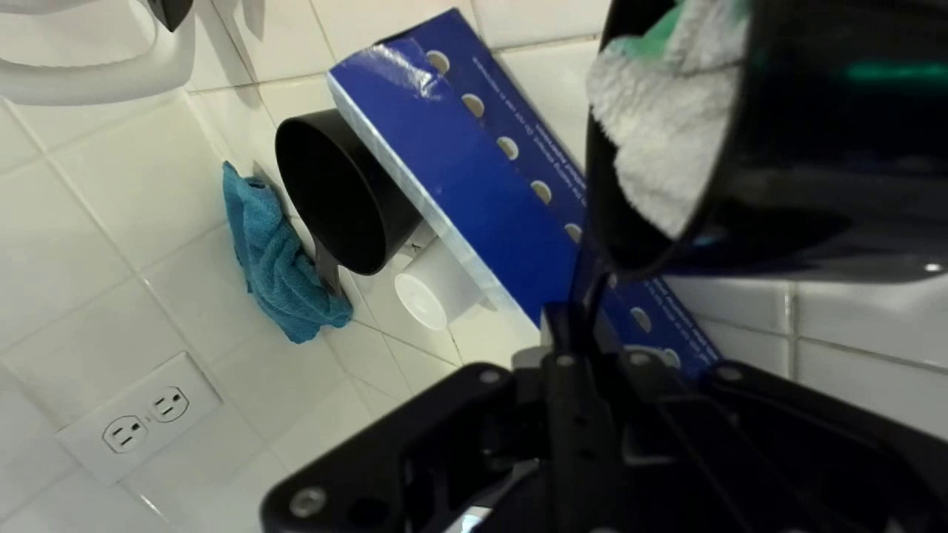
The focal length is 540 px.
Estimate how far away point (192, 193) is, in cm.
50.6
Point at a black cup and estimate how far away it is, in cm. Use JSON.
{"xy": [360, 217], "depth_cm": 34.6}
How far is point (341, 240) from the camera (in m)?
0.34
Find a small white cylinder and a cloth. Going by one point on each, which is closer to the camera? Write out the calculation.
Small white cylinder: pixel (435, 287), depth ≈ 27.8 cm
Cloth: pixel (294, 300), depth ≈ 50.6 cm
Depths: 27.8 < 50.6
Closer: small white cylinder
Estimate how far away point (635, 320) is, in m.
0.20
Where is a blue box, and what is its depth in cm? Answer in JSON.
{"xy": [432, 143], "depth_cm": 18.8}
